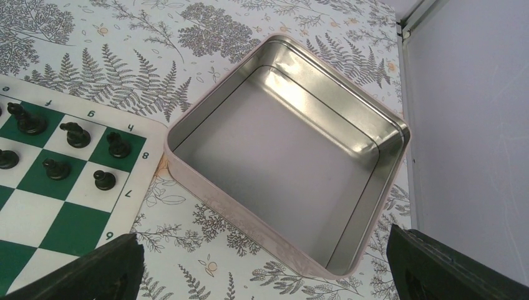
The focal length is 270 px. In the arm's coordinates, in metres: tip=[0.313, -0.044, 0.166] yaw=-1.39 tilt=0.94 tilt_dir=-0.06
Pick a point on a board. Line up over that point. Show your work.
Board: pixel (63, 217)
Where the gripper would land: (218, 269)
Offset right in the picture ≈ -0.127 m
Offset up in the picture ≈ 0.035 m
Picture right, in the arm's axes = (cos(yaw), sin(yaw)) = (cos(-1.39), sin(-1.39)) = (0.180, -0.984)
Picture up, in the arm's axes = (-sin(yaw), cos(yaw)) = (0.984, 0.180)
Move = offset right · picture right + offset up · picture up = -0.127 · (0.180, -0.984) + 0.035 · (0.984, 0.180) = (0.012, 0.131) m
Target = tip + move = (0.313, -0.044) + (0.012, 0.131) = (0.325, 0.087) m
Length of the move = √(0.012² + 0.131²) = 0.132 m
Lined up before the move (within 0.02 m)? 0.132 ≥ 0.02, so no
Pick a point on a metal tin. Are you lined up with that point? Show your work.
Metal tin: pixel (285, 147)
Where the gripper would land: (218, 269)
Offset right in the picture ≈ 0.063 m
Offset up in the picture ≈ 0.125 m
Picture right, in the arm's axes = (cos(yaw), sin(yaw)) = (cos(-1.39), sin(-1.39)) = (0.180, -0.984)
Picture up, in the arm's axes = (-sin(yaw), cos(yaw)) = (0.984, 0.180)
Move = offset right · picture right + offset up · picture up = 0.063 · (0.180, -0.984) + 0.125 · (0.984, 0.180) = (0.134, -0.039) m
Target = tip + move = (0.313, -0.044) + (0.134, -0.039) = (0.447, -0.083) m
Length of the move = √(0.134² + (-0.039)²) = 0.140 m
Lined up (within 0.02 m)? 0.140 ≥ 0.02, so no
